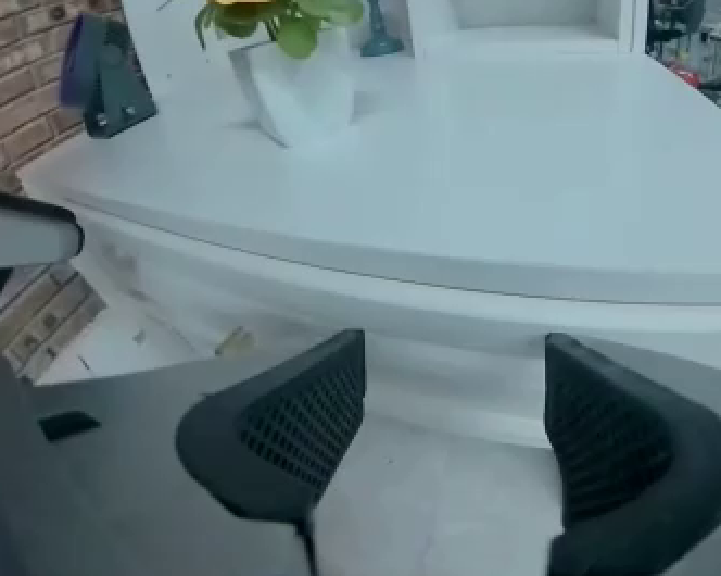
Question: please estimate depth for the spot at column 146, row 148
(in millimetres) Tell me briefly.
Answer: Maybe 305 mm.

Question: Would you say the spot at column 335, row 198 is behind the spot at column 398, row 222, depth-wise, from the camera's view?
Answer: yes

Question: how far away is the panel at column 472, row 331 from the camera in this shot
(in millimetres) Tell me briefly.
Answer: I'd estimate 119 mm.

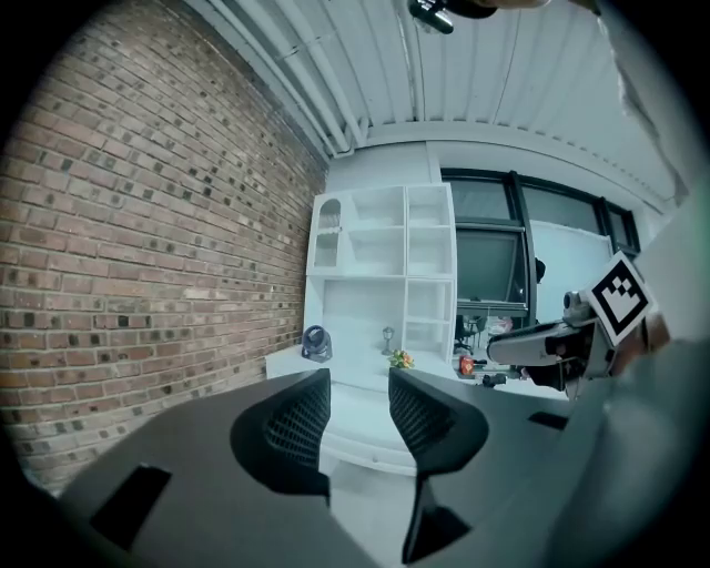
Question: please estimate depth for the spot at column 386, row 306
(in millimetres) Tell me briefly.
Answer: Maybe 1302 mm.

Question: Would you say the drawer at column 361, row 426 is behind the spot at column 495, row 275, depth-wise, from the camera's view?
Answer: no

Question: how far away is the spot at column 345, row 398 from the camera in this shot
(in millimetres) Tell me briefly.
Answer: I'd estimate 717 mm.

